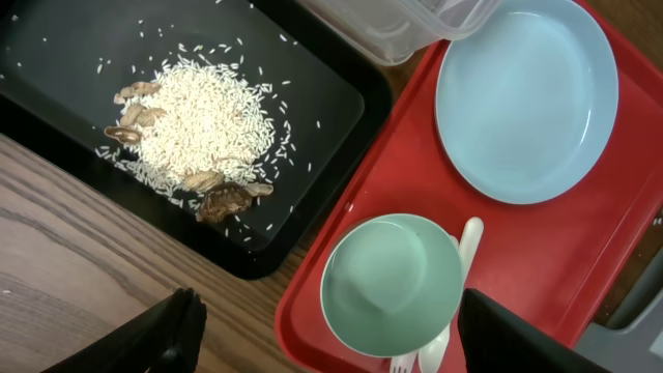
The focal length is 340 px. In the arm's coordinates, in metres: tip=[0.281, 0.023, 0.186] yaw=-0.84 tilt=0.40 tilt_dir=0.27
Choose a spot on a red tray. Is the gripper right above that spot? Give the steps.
Red tray: at (622, 238)
Going straight down, the gripper lands at: (288, 204)
Offset right in the picture ≈ 0.350 m
Offset up in the picture ≈ -0.044 m
Picture right, in the arm's axes = (cos(yaw), sin(yaw)) = (cos(-0.84), sin(-0.84)) = (0.667, -0.745)
Picture up, in the arm's axes = (-sin(yaw), cos(yaw)) = (0.745, 0.667)
Move = offset right * picture right + offset up * picture up = 0.350 * (0.667, -0.745) + (-0.044) * (0.745, 0.667) = (0.201, -0.290) m
Goal = tip + move = (0.281, 0.023) + (0.201, -0.290) = (0.482, -0.267) m
Length of the move = sqrt(0.201^2 + (-0.290)^2) = 0.353 m
Lined up (within 0.02 m)? 0.353 >= 0.02, so no
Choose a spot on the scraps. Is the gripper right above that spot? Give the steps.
Scraps: at (197, 131)
Going straight down, the gripper lands at: (288, 204)
Offset right in the picture ≈ -0.071 m
Offset up in the picture ≈ 0.060 m
Picture right, in the arm's axes = (cos(yaw), sin(yaw)) = (cos(-0.84), sin(-0.84)) = (0.667, -0.745)
Picture up, in the arm's axes = (-sin(yaw), cos(yaw)) = (0.745, 0.667)
Move = offset right * picture right + offset up * picture up = -0.071 * (0.667, -0.745) + 0.060 * (0.745, 0.667) = (-0.003, 0.093) m
Goal = tip + move = (0.281, 0.023) + (-0.003, 0.093) = (0.278, 0.116) m
Length of the move = sqrt((-0.003)^2 + 0.093^2) = 0.093 m
Lined up (within 0.02 m)? 0.093 >= 0.02, so no
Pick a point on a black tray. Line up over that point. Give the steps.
Black tray: at (322, 93)
Going straight down, the gripper lands at: (288, 204)
Offset right in the picture ≈ 0.028 m
Offset up in the picture ≈ 0.093 m
Picture right, in the arm's axes = (cos(yaw), sin(yaw)) = (cos(-0.84), sin(-0.84)) = (0.667, -0.745)
Picture up, in the arm's axes = (-sin(yaw), cos(yaw)) = (0.745, 0.667)
Move = offset right * picture right + offset up * picture up = 0.028 * (0.667, -0.745) + 0.093 * (0.745, 0.667) = (0.088, 0.041) m
Goal = tip + move = (0.281, 0.023) + (0.088, 0.041) = (0.369, 0.064) m
Length of the move = sqrt(0.088^2 + 0.041^2) = 0.097 m
Lined up already (within 0.02 m)? 0.097 >= 0.02, so no
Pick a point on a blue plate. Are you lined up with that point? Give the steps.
Blue plate: at (527, 98)
Going straight down, the gripper lands at: (288, 204)
Offset right in the picture ≈ 0.223 m
Offset up in the picture ≈ 0.096 m
Picture right, in the arm's axes = (cos(yaw), sin(yaw)) = (cos(-0.84), sin(-0.84)) = (0.667, -0.745)
Picture up, in the arm's axes = (-sin(yaw), cos(yaw)) = (0.745, 0.667)
Move = offset right * picture right + offset up * picture up = 0.223 * (0.667, -0.745) + 0.096 * (0.745, 0.667) = (0.220, -0.102) m
Goal = tip + move = (0.281, 0.023) + (0.220, -0.102) = (0.501, -0.079) m
Length of the move = sqrt(0.220^2 + (-0.102)^2) = 0.242 m
Lined up (within 0.02 m)? 0.242 >= 0.02, so no
